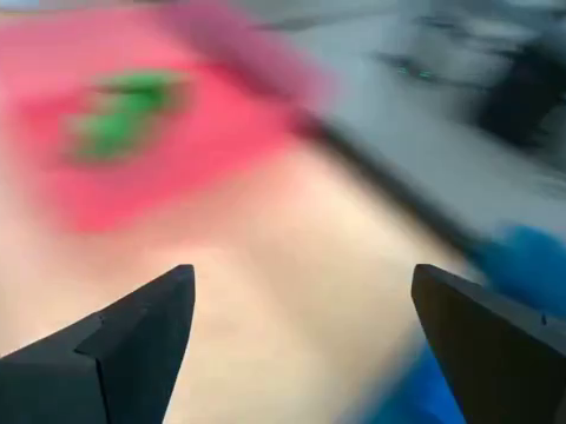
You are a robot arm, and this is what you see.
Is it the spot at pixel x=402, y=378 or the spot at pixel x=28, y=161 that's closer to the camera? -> spot at pixel x=402, y=378
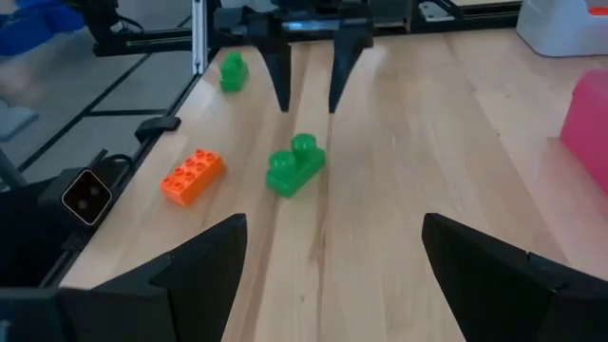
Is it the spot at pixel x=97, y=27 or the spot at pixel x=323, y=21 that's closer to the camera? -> spot at pixel x=323, y=21
